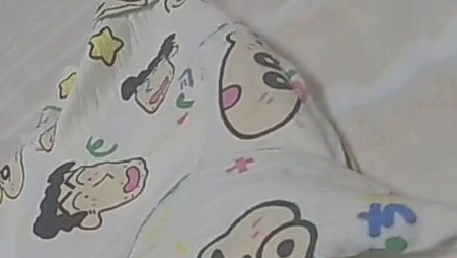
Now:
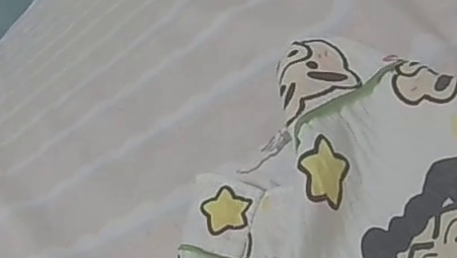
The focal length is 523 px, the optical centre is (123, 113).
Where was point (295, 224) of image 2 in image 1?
[80, 71]
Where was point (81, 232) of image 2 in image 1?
[4, 128]
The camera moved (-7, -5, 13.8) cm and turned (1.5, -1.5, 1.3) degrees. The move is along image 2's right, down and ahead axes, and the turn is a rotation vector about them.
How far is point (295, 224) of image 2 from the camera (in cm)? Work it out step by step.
Match in image 1: (80, 71)
Lens distortion: too large to triangulate
Estimated depth ≈ 15.6 cm
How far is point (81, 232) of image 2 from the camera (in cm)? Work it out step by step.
Match in image 1: (4, 128)
Lens distortion: small
With the camera's turn undone = (4, 128) rotated by (-1.5, 1.5, -1.3) degrees = (19, 144)
Shift in y = 144 − 232 = -88 px
Pixels from centre = 144 − 113 = 31 px
Depth = (focal length × move down − pixels from centre × move ahead) ÷ shift = (523 × (-5) − 31 × 13.8) ÷ (-88) = (-2615 − 427.8) ÷ (-88) = -3042.8 ÷ (-88) = 34.6 cm
